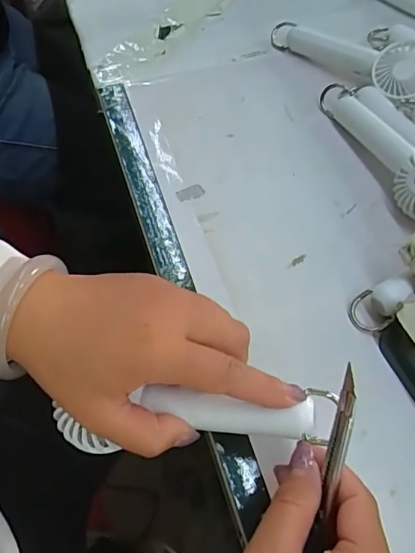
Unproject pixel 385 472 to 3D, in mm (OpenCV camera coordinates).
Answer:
(110, 121, 291)

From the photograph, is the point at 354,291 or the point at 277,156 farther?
the point at 277,156

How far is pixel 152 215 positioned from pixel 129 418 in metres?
0.176

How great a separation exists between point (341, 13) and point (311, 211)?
299 mm

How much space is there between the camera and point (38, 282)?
0.808 ft

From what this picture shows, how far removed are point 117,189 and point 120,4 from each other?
295 millimetres

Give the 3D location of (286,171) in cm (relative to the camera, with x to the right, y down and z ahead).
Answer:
(6.9, -9.2, 40.1)

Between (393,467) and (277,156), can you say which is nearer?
(393,467)

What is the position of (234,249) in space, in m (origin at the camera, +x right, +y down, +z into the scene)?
(0.021, -0.021, 0.361)

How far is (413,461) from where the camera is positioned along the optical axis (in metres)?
0.298

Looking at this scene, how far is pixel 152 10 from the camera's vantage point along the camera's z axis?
1.599 ft

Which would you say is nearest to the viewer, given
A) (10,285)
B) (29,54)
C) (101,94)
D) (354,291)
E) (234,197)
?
(10,285)

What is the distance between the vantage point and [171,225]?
366 mm

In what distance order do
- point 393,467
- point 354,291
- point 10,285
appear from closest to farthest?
point 10,285 → point 393,467 → point 354,291

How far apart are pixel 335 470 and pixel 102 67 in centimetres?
39.9

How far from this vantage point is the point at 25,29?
73.7 cm

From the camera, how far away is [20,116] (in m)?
0.623

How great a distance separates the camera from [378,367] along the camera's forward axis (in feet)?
1.062

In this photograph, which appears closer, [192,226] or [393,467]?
[393,467]

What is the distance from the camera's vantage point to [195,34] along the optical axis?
48.3 centimetres

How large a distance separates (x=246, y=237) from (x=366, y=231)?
0.099 m

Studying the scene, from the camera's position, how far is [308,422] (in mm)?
249

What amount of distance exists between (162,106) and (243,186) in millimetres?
114
